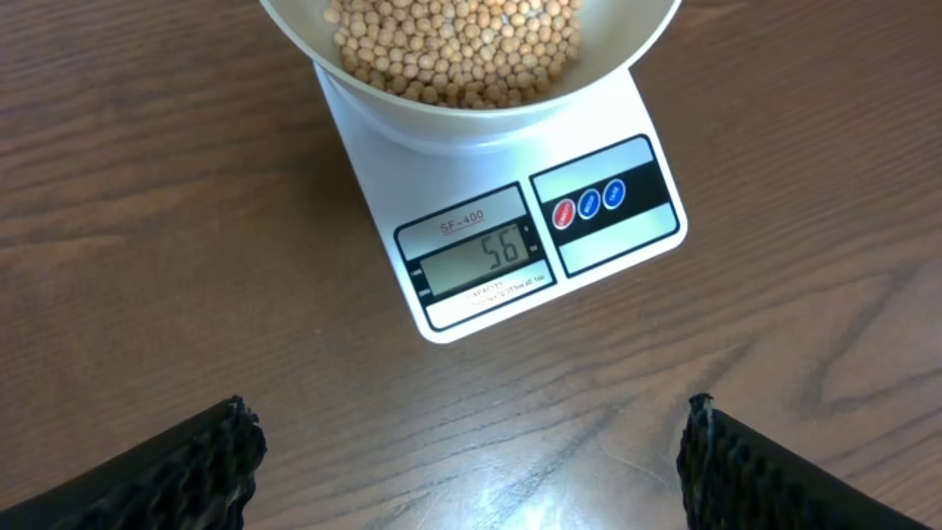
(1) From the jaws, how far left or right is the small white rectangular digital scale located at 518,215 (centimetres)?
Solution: Right: 2.3 cm
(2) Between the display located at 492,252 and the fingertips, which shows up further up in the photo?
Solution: The display located at 492,252
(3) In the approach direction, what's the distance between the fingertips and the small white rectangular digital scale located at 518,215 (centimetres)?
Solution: 16.1 cm
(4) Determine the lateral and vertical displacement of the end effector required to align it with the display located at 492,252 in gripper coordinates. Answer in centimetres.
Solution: Right: 1.0 cm; down: 2.9 cm
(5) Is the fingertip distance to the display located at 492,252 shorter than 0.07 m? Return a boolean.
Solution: False
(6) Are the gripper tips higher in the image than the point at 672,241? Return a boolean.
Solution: False
